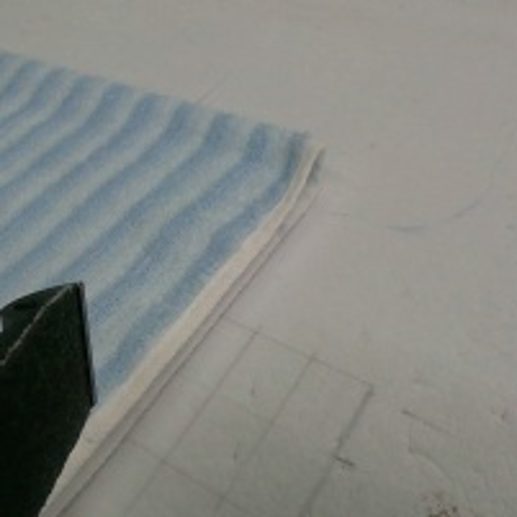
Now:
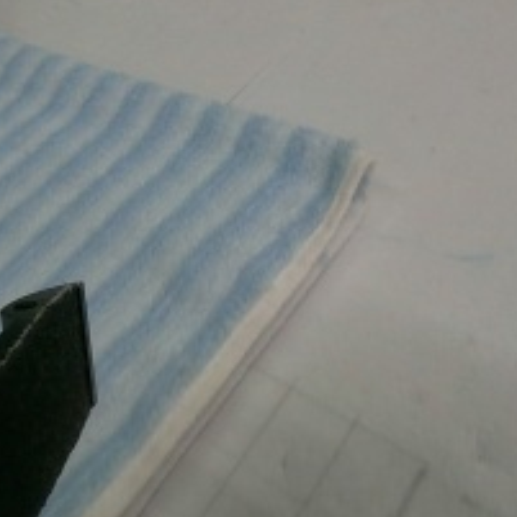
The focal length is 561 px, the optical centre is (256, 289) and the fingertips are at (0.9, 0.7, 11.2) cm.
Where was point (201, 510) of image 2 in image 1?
[181, 430]
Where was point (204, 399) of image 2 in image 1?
[182, 340]
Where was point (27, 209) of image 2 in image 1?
[11, 189]
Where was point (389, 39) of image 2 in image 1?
[335, 55]
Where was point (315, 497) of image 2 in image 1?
[279, 416]
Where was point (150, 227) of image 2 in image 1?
[129, 203]
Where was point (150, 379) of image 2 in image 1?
[134, 323]
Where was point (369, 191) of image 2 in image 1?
[320, 176]
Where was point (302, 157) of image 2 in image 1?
[264, 148]
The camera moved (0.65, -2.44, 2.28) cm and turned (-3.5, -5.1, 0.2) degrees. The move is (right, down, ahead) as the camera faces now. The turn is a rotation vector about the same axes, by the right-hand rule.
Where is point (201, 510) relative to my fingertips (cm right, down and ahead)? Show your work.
Match in image 1: (181, 430)
Lens distortion: small
Without the rotation = (181, 430) rotated by (3.5, 5.1, -0.2) degrees = (232, 393)
Parallax in y = 393 - 510 = -117 px
Pixels from centre = 393 - 289 = 104 px
Depth = (focal length * move down - pixels from centre * move ahead) / parallax = (561 * (-2.44) - 104 * 2.28) / (-117) = (-1368.84 - 237.12) / (-117) = -1605.96 / (-117) = 13.7 cm
Right of the camera = (x - centre x) * depth / focal length = (201 - 256) * 13.7 / 561 = -1.3 cm
Down from the camera = (y - centre y) * depth / focal length = (510 - 289) * 13.7 / 561 = 5.4 cm
Offset = (right, down, depth) - fingertips = (-1.3, 5.4, 13.7) - (0.9, 0.7, 11.2) = (-2.2, 4.7, 2.5) cm
Between the fingers? no
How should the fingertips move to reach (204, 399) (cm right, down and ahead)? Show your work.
Match in image 1: (182, 340)
Lens distortion: small
Without the rotation = (182, 340) rotated by (3.5, 5.1, -0.2) degrees = (233, 305)
Parallax in y = 305 - 399 = -94 px
Pixels from centre = 305 - 289 = 16 px
Depth = (focal length * move down - pixels from centre * move ahead) / parallax = (561 * (-2.44) - 16 * 2.28) / (-94) = (-1368.84 - 36.48) / (-94) = -1405.32 / (-94) = 15.0 cm
Right of the camera = (x - centre x) * depth / focal length = (204 - 256) * 15.0 / 561 = -1.4 cm
Down from the camera = (y - centre y) * depth / focal length = (399 - 289) * 15.0 / 561 = 2.9 cm
Offset = (right, down, depth) - fingertips = (-1.4, 2.9, 15.0) - (0.9, 0.7, 11.2) = (-2.3, 2.2, 3.8) cm
Between the fingers? no
